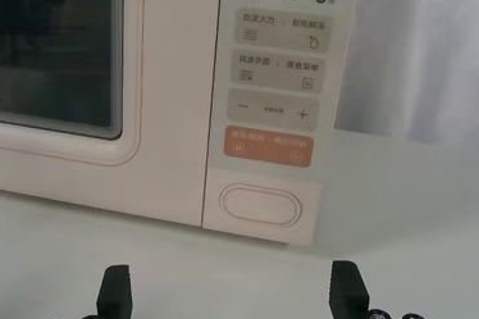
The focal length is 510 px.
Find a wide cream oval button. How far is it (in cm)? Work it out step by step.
Position in the image: (251, 203)
Opposite edges: (221, 197), (300, 211)
Size in pixels = sqrt((300 - 221)^2 + (211 - 197)^2) = 80 px
Real size ≈ 5.6 cm
Depth = focal length * real size / size in pixels = 510 * 5.6 / 80 = 35.7 cm
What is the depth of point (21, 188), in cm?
39.6
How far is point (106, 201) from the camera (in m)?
0.384
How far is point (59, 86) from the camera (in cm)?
36.3
